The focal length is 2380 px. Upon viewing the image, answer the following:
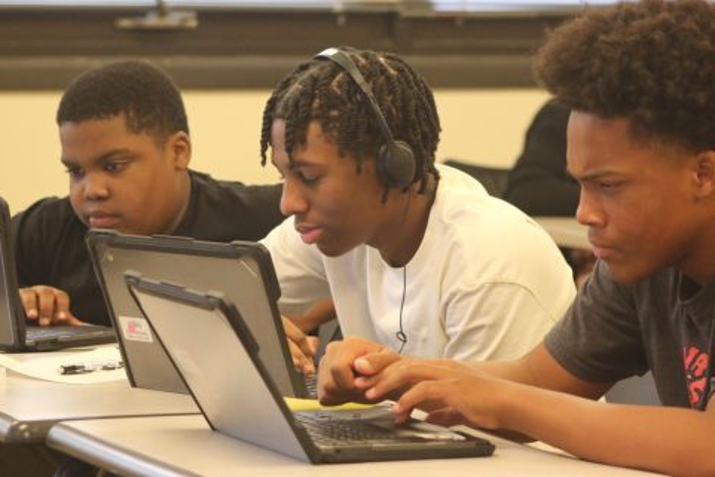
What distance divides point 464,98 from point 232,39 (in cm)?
75

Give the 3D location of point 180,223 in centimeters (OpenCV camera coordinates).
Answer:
(-34, -3, 451)

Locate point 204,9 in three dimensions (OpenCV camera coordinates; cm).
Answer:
(-43, -64, 661)

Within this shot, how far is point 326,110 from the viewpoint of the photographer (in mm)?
3433

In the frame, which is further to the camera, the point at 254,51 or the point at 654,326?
the point at 254,51

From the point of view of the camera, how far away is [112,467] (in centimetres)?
251

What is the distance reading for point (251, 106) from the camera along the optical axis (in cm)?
656

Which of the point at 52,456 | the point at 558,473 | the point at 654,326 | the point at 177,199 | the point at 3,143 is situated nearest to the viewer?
the point at 558,473

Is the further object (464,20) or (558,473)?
(464,20)

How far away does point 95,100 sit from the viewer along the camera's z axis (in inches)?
171

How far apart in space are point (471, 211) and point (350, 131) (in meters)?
0.23

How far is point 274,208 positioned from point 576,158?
2.02 metres

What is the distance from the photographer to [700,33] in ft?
8.74

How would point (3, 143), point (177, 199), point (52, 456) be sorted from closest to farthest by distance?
point (52, 456)
point (177, 199)
point (3, 143)

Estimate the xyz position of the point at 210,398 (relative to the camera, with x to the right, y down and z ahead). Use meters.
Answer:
(-0.17, 0.18, 2.70)

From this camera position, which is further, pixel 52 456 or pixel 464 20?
pixel 464 20

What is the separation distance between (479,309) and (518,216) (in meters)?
0.24

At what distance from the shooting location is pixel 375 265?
3.72m

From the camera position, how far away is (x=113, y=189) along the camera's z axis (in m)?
4.31

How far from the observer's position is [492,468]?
2467 millimetres

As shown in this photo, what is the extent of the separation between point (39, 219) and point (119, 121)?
0.43 m

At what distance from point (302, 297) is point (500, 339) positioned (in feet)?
3.04

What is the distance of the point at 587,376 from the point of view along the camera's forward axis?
3.09 metres
